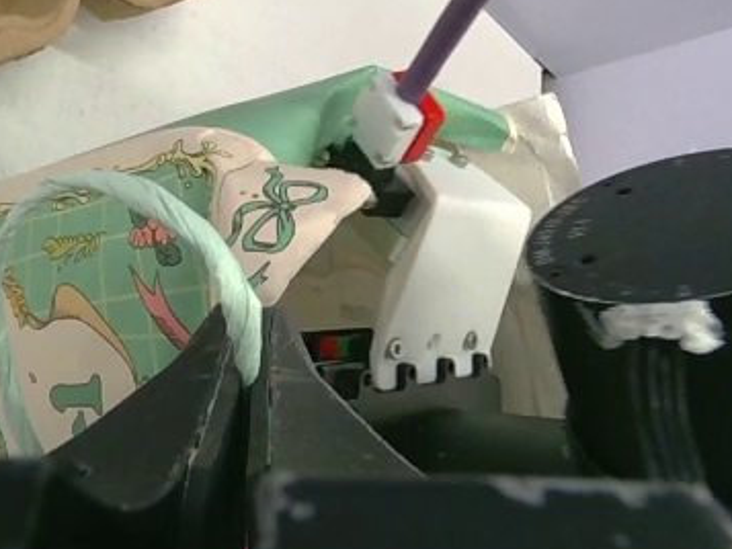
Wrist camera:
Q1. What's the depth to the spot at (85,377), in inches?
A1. 7.9 inches

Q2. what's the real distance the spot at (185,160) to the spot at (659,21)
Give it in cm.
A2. 79.6 centimeters

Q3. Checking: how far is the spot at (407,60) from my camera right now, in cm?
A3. 69.8 centimeters

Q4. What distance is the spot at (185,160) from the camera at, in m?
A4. 0.189 meters

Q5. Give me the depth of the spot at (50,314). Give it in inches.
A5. 8.2 inches

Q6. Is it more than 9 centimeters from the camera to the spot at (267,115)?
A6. Yes

